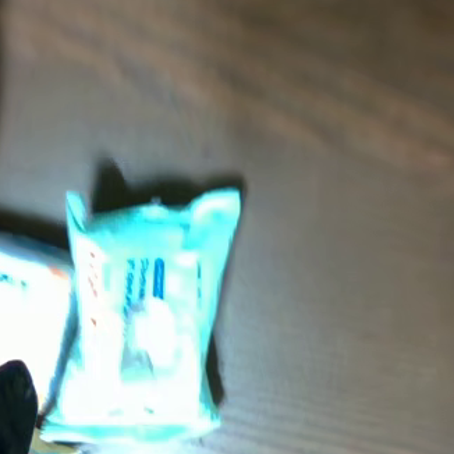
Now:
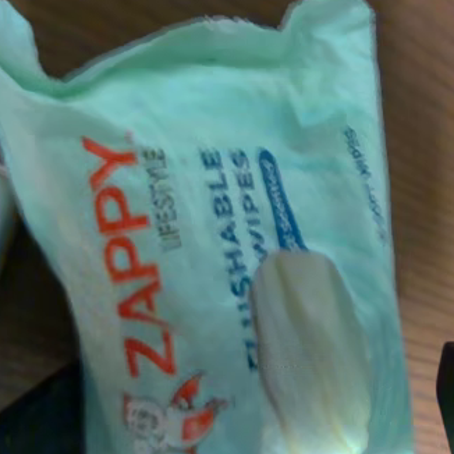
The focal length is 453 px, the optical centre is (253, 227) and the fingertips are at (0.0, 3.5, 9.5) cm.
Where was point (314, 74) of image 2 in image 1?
[194, 231]
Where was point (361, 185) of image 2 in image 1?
[196, 282]
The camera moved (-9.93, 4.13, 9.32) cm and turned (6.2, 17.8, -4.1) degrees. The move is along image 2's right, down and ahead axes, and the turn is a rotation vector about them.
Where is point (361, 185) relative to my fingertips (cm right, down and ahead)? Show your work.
Match in image 1: (196, 282)
Lens distortion: small
With the camera's turn undone = (196, 282) rotated by (-6.2, -17.8, 4.1) degrees = (33, 331)
Shift in x = 33 - 361 = -328 px
Pixels from centre = 33 - 253 = -220 px
Depth = (focal length · move right - pixels from centre · move ahead) / shift = (453 · (-9.93) - (-220) · 9.32) / (-328) = (-4498.29 - (-2050.4)) / (-328) = -2447.89 / (-328) = 7.5 cm
Right of the camera = (x - centre x) · depth / focal length = (361 - 253) · 7.5 / 453 = 1.8 cm
Down from the camera = (y - centre y) · depth / focal length = (185 - 227) · 7.5 / 453 = -0.7 cm
From the fingertips = (right, down, depth) - fingertips = (1.8, -0.7, 7.5) - (0.0, 3.5, 9.5) = (1.8, -4.2, -2.0) cm
If I closed now, would that point be between the fingertips? no
